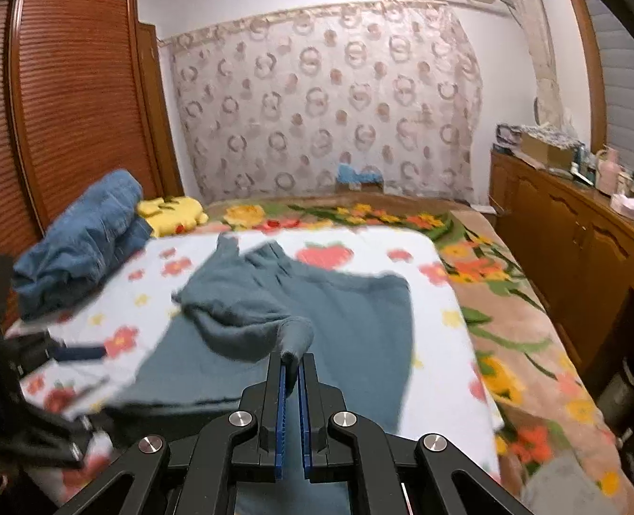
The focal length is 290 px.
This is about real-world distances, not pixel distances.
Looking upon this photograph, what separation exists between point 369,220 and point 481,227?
1.658 ft

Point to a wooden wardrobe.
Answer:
(33, 130)

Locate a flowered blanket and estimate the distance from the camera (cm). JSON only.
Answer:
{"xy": [515, 324], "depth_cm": 59.7}

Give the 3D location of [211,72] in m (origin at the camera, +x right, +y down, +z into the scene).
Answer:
(-0.762, -1.458, 1.833)

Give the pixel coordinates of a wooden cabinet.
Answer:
(577, 249)

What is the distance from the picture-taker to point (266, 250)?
396 millimetres

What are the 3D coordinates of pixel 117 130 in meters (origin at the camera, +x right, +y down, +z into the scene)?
(-0.842, -0.584, 0.978)

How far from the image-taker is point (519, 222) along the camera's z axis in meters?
1.509

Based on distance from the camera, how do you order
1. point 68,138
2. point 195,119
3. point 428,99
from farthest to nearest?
point 195,119 > point 428,99 > point 68,138

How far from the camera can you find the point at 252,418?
0.074 m

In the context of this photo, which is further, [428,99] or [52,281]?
[428,99]

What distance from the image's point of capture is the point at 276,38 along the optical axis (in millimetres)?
1673

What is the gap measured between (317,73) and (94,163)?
5.119ft

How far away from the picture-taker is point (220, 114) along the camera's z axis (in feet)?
6.551

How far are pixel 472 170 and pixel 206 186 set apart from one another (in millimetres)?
2119

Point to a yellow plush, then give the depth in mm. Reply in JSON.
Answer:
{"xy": [172, 213], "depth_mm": 1150}

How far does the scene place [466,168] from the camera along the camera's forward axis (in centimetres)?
188.2

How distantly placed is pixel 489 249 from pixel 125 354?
1106mm

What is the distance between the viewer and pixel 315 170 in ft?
6.981

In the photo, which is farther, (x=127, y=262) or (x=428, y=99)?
(x=428, y=99)

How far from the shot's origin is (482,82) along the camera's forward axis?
1.577 metres

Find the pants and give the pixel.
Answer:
(293, 339)
